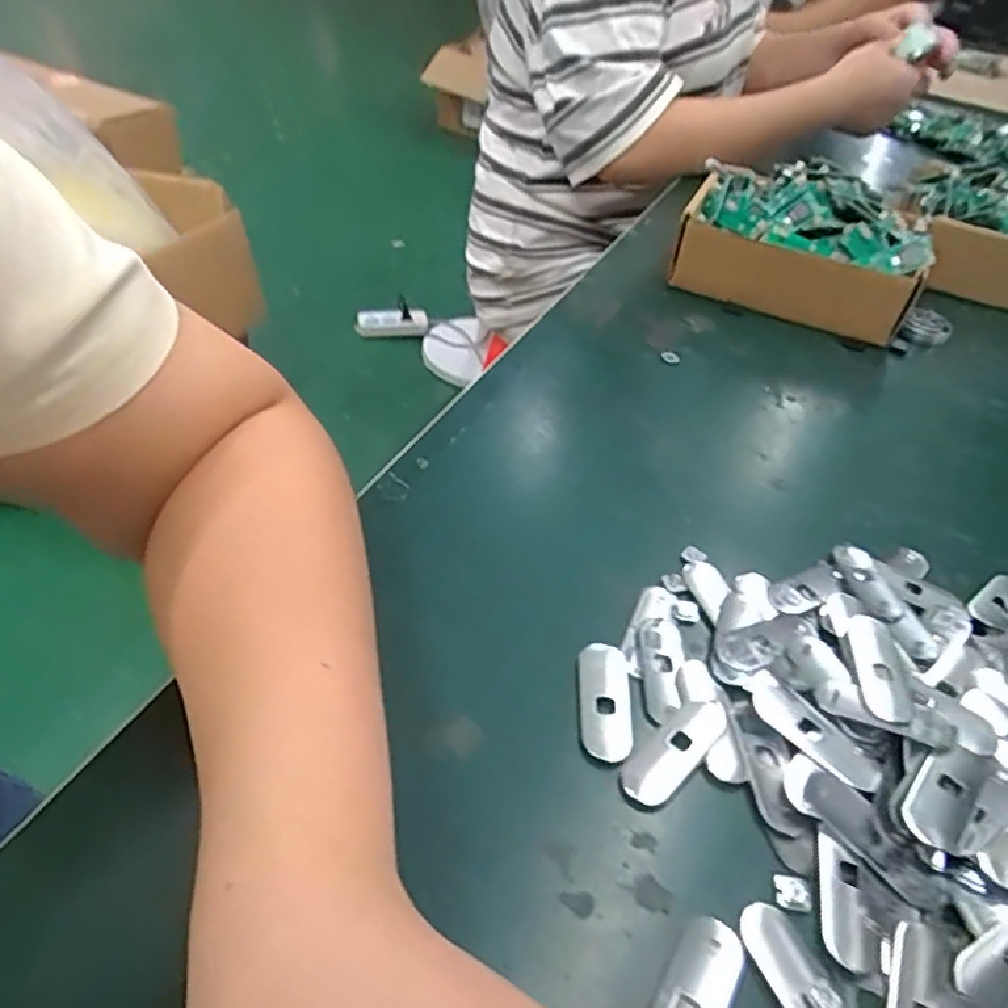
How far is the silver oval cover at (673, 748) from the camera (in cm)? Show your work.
Edges: (721, 704), (630, 799)
Real size ~ 4.8 cm
Size in the image = sqrt((721 - 630)**2 + (799 - 704)**2) = 132 px
Focal length ~ 750 px
Distance from the camera = focal length * real size / size in the image = 750 * 4.8 / 132 = 27.3 cm
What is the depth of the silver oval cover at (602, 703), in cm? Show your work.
Edges: (600, 643), (606, 763)
Real size ~ 4.6 cm
Size in the image = sqrt((606 - 600)**2 + (763 - 643)**2) = 120 px
Distance from the camera = focal length * real size / size in the image = 750 * 4.6 / 120 = 28.7 cm
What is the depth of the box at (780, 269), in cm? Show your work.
Edges: (682, 220), (905, 317)
Real size ~ 17.8 cm
Size in the image = sqrt((905 - 682)**2 + (317 - 220)**2) = 243 px
Distance from the camera = focal length * real size / size in the image = 750 * 17.8 / 243 = 54.9 cm
